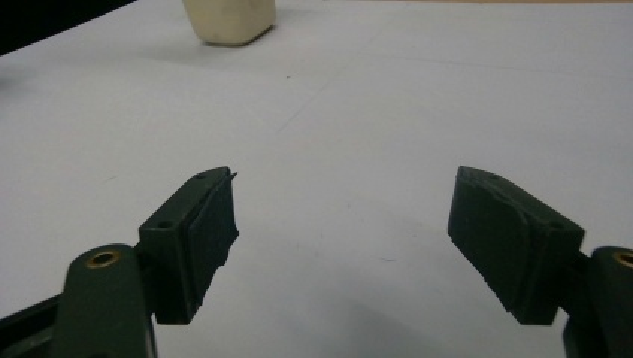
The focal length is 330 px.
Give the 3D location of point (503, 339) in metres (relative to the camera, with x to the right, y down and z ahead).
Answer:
(0.068, 0.058, 0.117)

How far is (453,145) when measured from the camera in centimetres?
19.5

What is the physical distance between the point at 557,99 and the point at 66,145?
361mm

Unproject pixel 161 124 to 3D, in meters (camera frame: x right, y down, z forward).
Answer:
(-0.123, -0.043, 0.258)

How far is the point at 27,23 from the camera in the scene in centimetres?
60.1

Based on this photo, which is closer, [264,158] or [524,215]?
[524,215]

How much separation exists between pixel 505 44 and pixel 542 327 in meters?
0.248

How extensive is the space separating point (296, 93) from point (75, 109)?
0.691ft

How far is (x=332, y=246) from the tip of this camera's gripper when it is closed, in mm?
50

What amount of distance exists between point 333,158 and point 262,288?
0.090m

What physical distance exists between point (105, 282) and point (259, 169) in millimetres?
147

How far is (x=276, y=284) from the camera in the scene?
0.472ft

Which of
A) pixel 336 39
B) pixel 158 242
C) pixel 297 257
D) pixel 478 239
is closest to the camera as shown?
pixel 158 242

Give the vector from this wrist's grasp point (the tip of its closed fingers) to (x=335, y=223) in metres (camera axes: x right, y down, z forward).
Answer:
(0.001, 0.016, 0.052)

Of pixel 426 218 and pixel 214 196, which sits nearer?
pixel 214 196

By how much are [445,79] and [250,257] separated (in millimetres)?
198

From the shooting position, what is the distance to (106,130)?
263 mm

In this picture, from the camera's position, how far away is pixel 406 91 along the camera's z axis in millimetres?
244

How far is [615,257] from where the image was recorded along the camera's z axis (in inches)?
2.53

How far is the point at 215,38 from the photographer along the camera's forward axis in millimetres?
359

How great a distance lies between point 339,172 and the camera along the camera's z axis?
191 millimetres

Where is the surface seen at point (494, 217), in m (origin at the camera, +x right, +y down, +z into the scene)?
(0.044, 0.009, 0.080)

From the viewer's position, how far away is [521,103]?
0.215m

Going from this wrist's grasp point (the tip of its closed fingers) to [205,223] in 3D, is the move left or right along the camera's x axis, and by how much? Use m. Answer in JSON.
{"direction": "left", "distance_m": 0.035}

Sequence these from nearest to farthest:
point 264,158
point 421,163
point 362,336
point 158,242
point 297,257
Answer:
1. point 158,242
2. point 362,336
3. point 297,257
4. point 421,163
5. point 264,158

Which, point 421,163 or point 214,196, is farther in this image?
point 421,163

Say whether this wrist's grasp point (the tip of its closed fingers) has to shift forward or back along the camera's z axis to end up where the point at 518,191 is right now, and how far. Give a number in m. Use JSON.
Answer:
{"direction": "back", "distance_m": 0.032}
